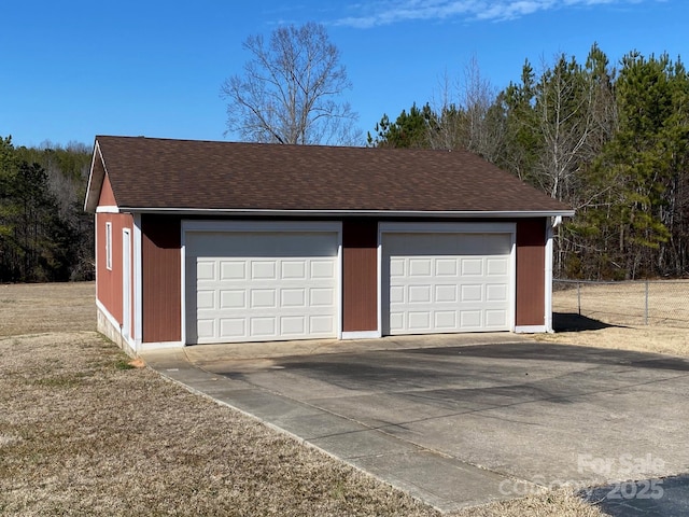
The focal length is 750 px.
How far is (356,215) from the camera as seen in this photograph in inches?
589

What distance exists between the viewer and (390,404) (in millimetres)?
9109

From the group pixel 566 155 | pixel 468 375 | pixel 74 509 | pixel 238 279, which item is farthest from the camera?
pixel 566 155

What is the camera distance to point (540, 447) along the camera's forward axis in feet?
23.1

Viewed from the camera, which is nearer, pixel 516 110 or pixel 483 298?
pixel 483 298

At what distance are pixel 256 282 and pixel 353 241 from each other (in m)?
2.11

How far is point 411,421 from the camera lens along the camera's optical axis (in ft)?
26.7

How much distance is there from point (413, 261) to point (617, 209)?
20305 millimetres

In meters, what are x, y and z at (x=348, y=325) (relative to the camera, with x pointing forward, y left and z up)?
(15.09, -0.08, -1.35)

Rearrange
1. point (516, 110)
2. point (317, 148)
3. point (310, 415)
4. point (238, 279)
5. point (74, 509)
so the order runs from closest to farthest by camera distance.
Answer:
1. point (74, 509)
2. point (310, 415)
3. point (238, 279)
4. point (317, 148)
5. point (516, 110)

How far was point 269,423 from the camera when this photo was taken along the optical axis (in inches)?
313

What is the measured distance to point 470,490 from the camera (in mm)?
5742

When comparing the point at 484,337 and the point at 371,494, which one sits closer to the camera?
the point at 371,494

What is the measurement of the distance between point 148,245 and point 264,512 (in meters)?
8.99

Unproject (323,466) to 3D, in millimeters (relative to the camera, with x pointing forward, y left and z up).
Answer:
(6414, 179, -1776)

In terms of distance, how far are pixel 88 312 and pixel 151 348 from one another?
13383mm

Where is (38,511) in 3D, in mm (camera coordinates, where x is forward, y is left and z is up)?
(5496, 2238, -1844)

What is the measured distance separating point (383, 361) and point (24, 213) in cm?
3941

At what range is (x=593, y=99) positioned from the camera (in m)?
35.8

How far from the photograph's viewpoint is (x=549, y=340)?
604 inches

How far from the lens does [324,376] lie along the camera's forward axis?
1121 cm

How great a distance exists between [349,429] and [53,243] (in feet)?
140

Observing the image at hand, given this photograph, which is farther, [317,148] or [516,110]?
[516,110]
